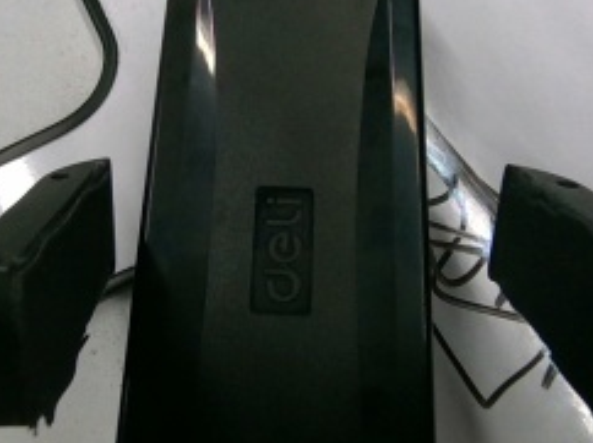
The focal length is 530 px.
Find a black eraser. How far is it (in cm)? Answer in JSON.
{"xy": [287, 162], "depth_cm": 9.3}
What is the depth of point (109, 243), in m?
0.09
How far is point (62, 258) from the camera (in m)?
0.07
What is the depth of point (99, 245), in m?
0.09
